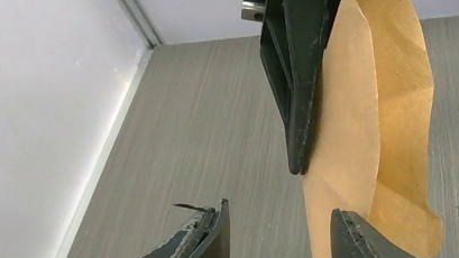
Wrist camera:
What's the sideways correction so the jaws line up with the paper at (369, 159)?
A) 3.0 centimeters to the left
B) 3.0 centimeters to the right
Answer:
B
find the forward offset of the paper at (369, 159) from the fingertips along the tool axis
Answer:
1.4 centimeters
